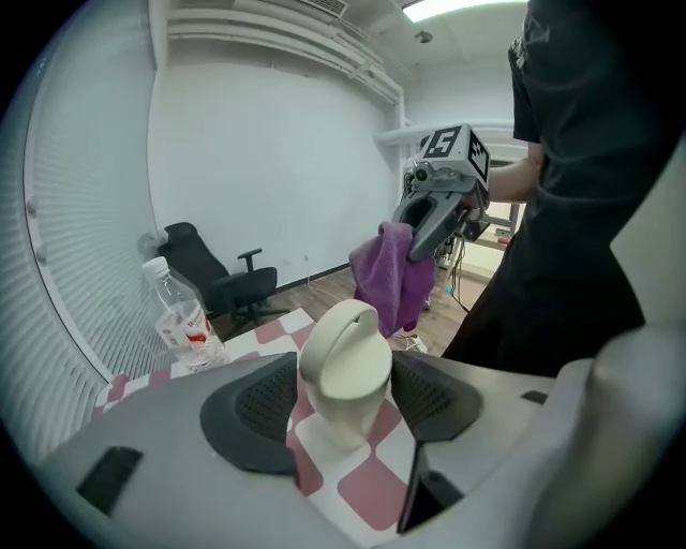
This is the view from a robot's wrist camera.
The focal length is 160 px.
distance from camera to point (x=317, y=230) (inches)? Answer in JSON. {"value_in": 75.1}
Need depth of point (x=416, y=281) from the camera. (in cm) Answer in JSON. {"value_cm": 18.7}
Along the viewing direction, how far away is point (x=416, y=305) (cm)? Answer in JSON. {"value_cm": 19.9}
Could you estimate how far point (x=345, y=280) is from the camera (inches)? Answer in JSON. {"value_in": 84.8}
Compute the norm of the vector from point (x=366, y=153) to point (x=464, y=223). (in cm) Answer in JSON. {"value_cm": 236.5}
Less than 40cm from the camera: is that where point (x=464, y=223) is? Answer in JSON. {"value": true}
